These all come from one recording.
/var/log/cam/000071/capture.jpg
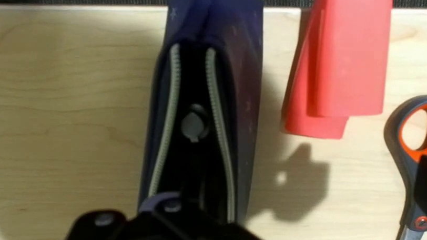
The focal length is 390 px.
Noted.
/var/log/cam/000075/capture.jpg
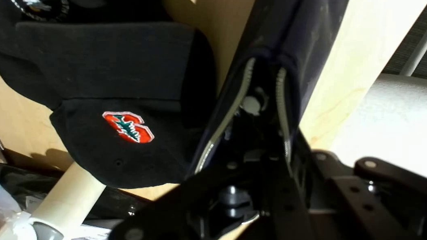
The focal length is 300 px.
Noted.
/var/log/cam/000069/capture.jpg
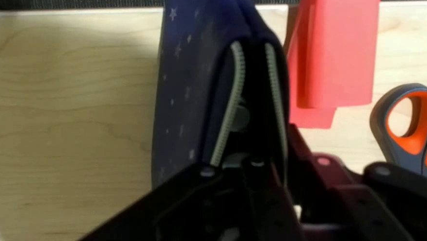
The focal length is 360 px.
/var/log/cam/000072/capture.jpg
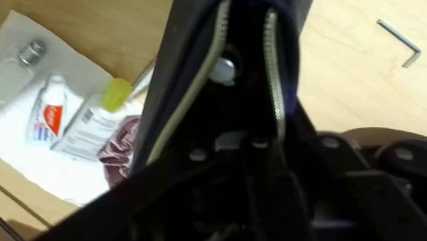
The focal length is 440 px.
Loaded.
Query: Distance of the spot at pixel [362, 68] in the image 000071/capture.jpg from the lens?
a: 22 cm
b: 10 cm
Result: a
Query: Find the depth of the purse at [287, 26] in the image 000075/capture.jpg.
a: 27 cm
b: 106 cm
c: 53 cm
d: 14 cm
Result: d
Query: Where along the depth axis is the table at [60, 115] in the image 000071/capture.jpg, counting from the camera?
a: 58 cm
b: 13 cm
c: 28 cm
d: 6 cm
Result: c
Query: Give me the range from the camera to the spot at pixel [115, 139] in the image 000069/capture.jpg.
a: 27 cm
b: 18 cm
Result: a
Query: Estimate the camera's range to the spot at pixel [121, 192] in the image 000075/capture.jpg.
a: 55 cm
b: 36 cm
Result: a
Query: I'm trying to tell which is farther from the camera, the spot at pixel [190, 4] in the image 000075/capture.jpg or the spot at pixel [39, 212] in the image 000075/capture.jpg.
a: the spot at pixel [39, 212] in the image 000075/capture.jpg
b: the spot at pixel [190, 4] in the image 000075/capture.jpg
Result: a
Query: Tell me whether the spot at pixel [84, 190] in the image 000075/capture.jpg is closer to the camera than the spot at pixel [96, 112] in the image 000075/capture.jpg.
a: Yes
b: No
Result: b
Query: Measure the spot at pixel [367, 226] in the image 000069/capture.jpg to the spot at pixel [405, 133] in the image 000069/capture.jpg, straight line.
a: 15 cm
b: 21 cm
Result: b
